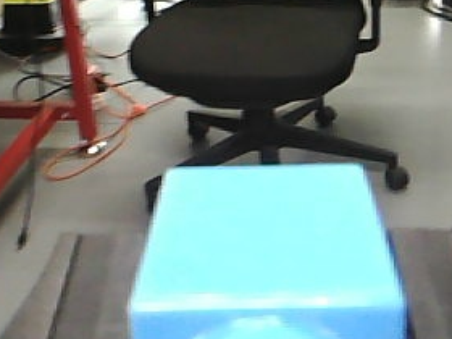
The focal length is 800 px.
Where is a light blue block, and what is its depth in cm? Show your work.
Pixel: (267, 301)
Edge pixels: (129, 324), (407, 324)
Span in the image = 407 - 129 = 278 px
True span ~ 3.0 cm
Depth = focal length * true span / span in the image = 800 * 3.0 / 278 = 8.6 cm
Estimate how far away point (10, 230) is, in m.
1.890
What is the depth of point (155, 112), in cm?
236.6
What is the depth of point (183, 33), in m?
1.802
